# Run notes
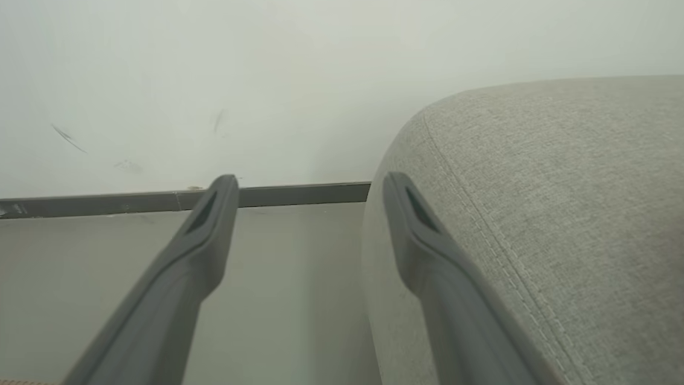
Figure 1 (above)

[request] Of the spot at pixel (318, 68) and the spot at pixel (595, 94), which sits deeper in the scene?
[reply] The spot at pixel (318, 68).
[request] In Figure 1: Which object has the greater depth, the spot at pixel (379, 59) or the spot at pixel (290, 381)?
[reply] The spot at pixel (379, 59).
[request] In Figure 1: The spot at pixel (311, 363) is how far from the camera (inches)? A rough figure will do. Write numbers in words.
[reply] Twenty inches.
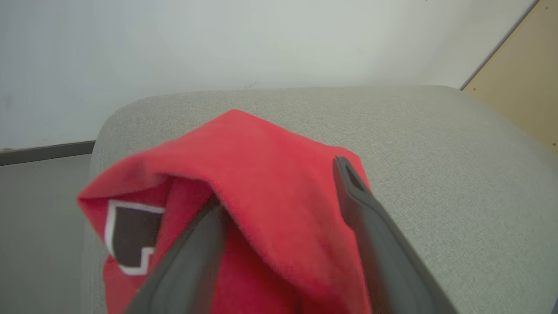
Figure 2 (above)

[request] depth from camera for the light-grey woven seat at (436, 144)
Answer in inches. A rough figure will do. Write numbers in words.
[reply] Fourteen inches.
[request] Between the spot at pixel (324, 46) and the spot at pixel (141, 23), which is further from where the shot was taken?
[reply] The spot at pixel (324, 46).
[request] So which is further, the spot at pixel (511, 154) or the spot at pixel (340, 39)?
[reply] The spot at pixel (340, 39).
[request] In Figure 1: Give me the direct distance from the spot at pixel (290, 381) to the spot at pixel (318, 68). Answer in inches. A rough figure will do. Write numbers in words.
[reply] Nineteen inches.
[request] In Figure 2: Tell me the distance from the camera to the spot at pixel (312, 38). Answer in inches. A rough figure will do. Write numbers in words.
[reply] Twenty-five inches.
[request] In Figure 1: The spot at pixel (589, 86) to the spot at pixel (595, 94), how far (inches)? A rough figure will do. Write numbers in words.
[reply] One inch.
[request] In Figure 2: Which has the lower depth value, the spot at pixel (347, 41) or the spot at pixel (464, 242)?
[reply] The spot at pixel (464, 242).
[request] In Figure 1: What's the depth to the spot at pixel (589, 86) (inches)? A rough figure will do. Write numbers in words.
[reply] Thirteen inches.
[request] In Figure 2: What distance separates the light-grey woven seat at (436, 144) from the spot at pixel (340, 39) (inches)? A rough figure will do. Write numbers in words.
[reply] Nineteen inches.
